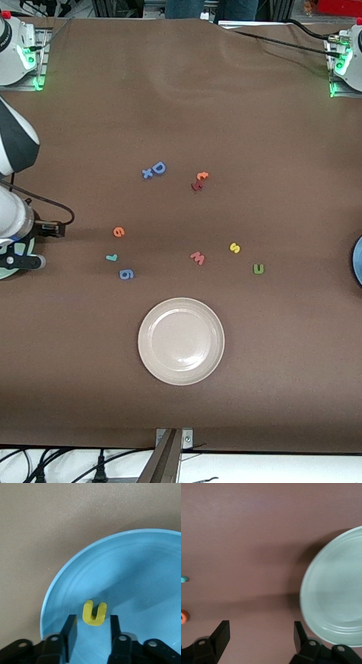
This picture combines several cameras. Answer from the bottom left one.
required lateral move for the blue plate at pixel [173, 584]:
right
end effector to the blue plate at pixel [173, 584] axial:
0.3 inches
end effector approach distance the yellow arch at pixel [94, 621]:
0.3 inches
